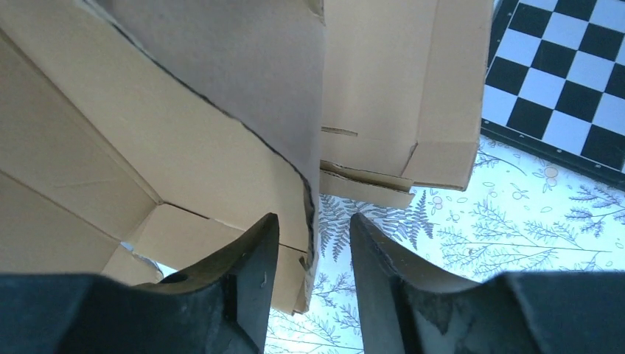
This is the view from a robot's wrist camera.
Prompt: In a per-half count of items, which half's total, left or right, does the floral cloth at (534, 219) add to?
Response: right

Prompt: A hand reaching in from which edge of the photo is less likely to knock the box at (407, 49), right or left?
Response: left

